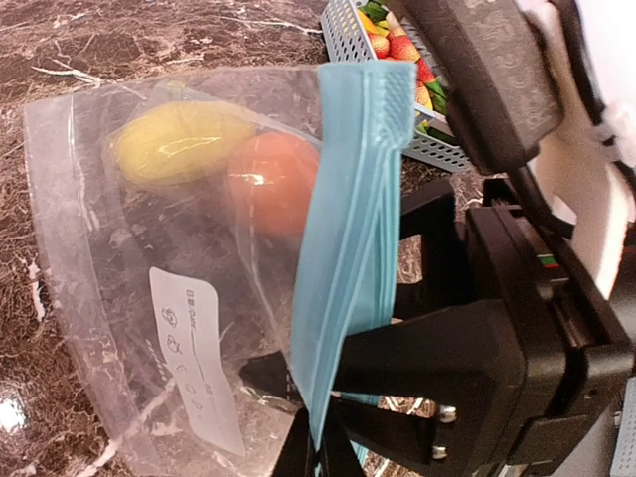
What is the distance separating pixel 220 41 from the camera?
1.117 ft

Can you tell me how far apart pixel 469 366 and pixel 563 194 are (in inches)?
2.06

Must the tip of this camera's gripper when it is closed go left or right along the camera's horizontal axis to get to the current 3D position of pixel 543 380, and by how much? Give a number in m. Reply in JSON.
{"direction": "right", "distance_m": 0.044}

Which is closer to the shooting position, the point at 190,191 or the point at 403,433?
the point at 403,433

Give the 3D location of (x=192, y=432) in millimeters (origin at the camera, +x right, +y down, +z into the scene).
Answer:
(-74, 121, 183)

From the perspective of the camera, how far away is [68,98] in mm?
226

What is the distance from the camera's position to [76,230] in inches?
7.75

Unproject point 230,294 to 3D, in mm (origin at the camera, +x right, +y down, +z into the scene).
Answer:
(-57, 40, 241)

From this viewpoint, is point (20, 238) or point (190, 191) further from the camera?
point (190, 191)

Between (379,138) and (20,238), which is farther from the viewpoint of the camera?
(20,238)

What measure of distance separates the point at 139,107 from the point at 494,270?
28.8 centimetres

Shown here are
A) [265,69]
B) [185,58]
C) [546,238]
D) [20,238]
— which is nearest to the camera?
[546,238]

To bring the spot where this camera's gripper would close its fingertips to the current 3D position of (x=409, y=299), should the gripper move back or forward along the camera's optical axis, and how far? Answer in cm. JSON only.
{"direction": "forward", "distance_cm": 6.0}

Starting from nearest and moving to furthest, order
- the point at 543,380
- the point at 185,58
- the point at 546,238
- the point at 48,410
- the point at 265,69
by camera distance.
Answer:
1. the point at 543,380
2. the point at 546,238
3. the point at 48,410
4. the point at 185,58
5. the point at 265,69

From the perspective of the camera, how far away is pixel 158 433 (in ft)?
0.566

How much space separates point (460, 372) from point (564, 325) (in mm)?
28

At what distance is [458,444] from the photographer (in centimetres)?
6.9

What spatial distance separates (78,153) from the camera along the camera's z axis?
0.215 m

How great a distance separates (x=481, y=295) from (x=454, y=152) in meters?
0.354

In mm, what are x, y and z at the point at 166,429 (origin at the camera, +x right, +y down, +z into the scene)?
(-88, 117, 176)

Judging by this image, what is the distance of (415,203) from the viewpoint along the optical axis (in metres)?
0.130

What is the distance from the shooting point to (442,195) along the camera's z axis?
0.124 m

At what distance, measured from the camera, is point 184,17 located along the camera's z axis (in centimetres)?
33.2

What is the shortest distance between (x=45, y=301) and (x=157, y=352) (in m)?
0.082

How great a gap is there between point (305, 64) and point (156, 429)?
415 millimetres

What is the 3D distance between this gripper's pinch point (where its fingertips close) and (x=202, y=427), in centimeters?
13.5

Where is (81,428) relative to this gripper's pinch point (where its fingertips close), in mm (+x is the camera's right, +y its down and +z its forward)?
(-139, 59, 58)
